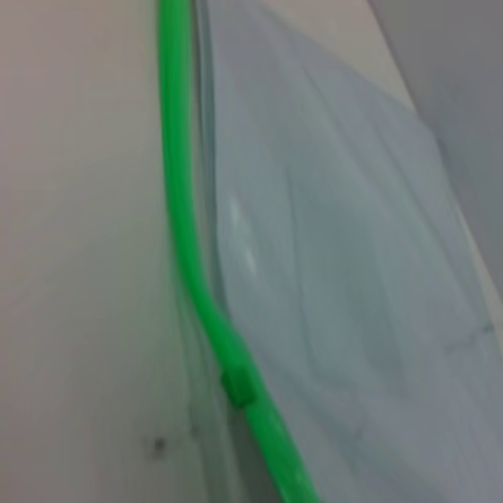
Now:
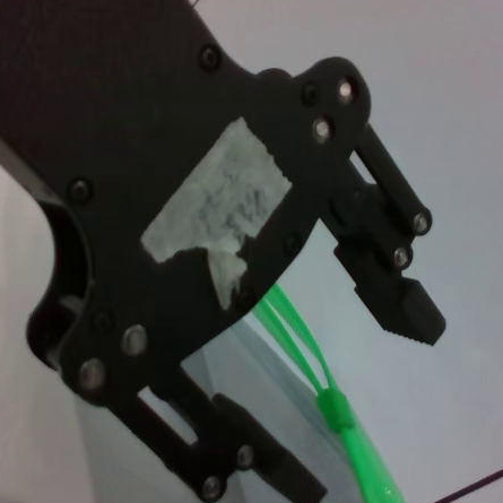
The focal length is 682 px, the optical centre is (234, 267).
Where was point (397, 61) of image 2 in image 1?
out of view
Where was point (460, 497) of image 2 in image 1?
out of view
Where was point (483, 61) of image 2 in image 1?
out of view
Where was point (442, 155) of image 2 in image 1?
out of view
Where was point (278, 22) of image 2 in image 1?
out of view
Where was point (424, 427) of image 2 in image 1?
out of view
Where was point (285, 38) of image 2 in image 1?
out of view
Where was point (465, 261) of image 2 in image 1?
out of view
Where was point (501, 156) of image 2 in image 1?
out of view
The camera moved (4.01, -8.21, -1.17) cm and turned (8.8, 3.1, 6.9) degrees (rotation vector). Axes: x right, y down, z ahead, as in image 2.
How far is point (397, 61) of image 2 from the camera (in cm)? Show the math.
Match in image 1: out of view, so can't triangulate
Depth: about 48.1 cm
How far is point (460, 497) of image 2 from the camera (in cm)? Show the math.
Match in image 1: out of view, so can't triangulate
Depth: about 43.8 cm
